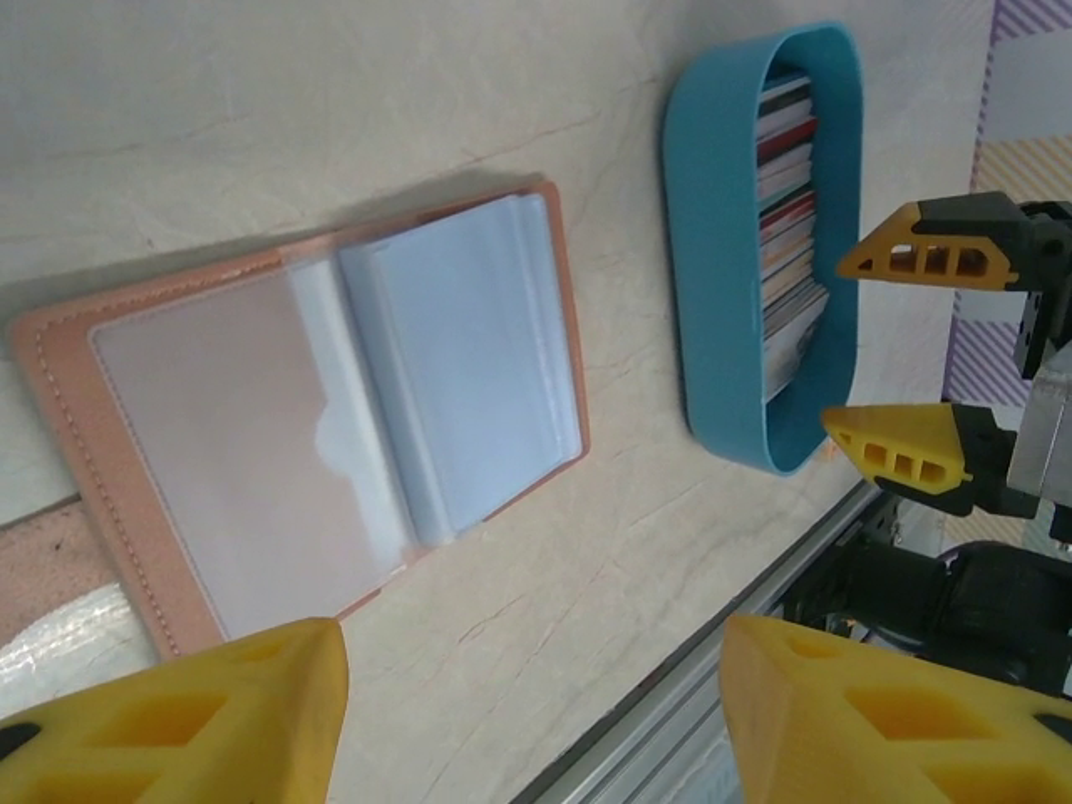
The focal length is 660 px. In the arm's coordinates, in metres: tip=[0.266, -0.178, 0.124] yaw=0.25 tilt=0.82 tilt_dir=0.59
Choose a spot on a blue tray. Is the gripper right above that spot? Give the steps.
Blue tray: at (709, 126)
Spot straight below the gripper: (236, 486)
Gap right in the image ≈ 0.167 m
Gap up in the image ≈ 0.103 m
Image right, in the arm's axes = (cos(yaw), sin(yaw)) = (cos(0.25), sin(0.25)) = (0.969, 0.247)
Image up, in the arm's axes = (-sin(yaw), cos(yaw)) = (-0.247, 0.969)
Move = gap right × image right + gap up × image up = 0.167 × (0.969, 0.247) + 0.103 × (-0.247, 0.969) = (0.136, 0.141) m
Target = tip + move = (0.266, -0.178) + (0.136, 0.141) = (0.402, -0.037) m
Length of the move = √(0.136² + 0.141²) = 0.196 m
Lined up (within 0.02 m)? 0.196 ≥ 0.02, so no
